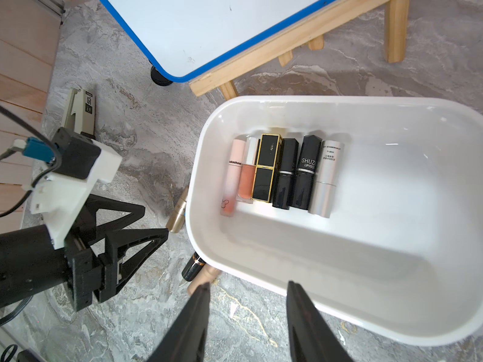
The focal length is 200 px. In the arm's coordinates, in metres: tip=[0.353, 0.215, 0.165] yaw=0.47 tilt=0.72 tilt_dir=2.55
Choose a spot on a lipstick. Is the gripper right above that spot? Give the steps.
Lipstick: at (324, 189)
Where the gripper would land: (307, 248)
Error right in the picture ≈ 0.022 m
Error up in the picture ≈ 0.059 m
Picture right, in the arm's axes = (cos(yaw), sin(yaw)) = (cos(0.47), sin(0.47)) = (0.892, 0.453)
Picture up, in the arm's axes = (-sin(yaw), cos(yaw)) = (-0.453, 0.892)
Move = error right * picture right + error up * picture up = 0.022 * (0.892, 0.453) + 0.059 * (-0.453, 0.892) = (-0.007, 0.063) m
New position = tip + move = (0.353, 0.215) + (-0.007, 0.063) = (0.346, 0.278) m
Distance to move = sqrt((-0.007)^2 + 0.063^2) = 0.063 m
Lined up (within 0.02 m)? 0.063 >= 0.02, so no
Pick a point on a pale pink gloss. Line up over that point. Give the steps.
Pale pink gloss: at (234, 165)
Where the gripper would land: (307, 248)
Error right in the picture ≈ -0.083 m
Error up in the picture ≈ 0.091 m
Picture right, in the arm's axes = (cos(yaw), sin(yaw)) = (cos(0.47), sin(0.47)) = (0.892, 0.453)
Picture up, in the arm's axes = (-sin(yaw), cos(yaw)) = (-0.453, 0.892)
Move = error right * picture right + error up * picture up = -0.083 * (0.892, 0.453) + 0.091 * (-0.453, 0.892) = (-0.115, 0.044) m
New position = tip + move = (0.353, 0.215) + (-0.115, 0.044) = (0.238, 0.259) m
Distance to move = sqrt((-0.115)^2 + 0.044^2) = 0.123 m
Lined up to begin with (within 0.02 m)? 0.123 >= 0.02, so no
